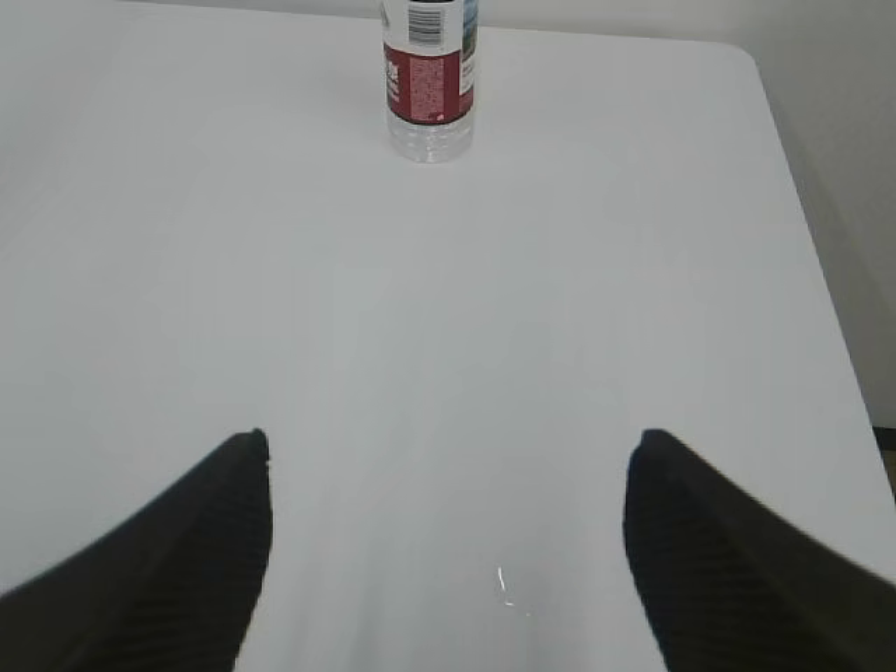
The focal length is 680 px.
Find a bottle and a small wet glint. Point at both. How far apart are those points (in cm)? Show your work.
Bottle: pixel (430, 79), depth ~ 45.3 cm
Small wet glint: pixel (501, 585), depth ~ 32.4 cm
Difference across the image ~ 28.4 cm
Depth difference = 45.3 - 32.4 = 12.9 cm
Straight-line distance = sqrt(difference across the image**2 + depth difference**2) = sqrt(28.4**2 + 12.9**2) = 31.2 cm
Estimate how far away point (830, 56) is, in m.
0.616
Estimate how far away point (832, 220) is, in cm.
75.5
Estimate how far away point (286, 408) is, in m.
0.378
